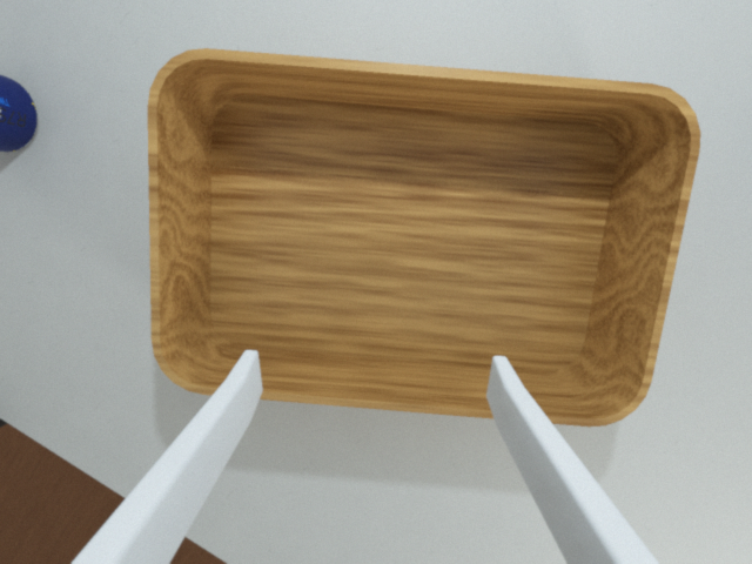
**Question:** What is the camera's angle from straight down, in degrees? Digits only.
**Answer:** 10

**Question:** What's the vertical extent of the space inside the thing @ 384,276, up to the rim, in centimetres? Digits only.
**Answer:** 9.3

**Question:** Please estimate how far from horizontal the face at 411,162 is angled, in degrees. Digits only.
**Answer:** 0

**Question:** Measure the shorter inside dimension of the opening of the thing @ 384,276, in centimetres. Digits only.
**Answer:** 23.4

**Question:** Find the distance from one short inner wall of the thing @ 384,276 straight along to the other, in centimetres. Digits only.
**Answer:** 36.3

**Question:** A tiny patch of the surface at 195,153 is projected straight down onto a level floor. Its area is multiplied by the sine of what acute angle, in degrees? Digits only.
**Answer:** 0

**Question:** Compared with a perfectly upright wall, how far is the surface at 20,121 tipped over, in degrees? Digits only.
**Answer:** 0

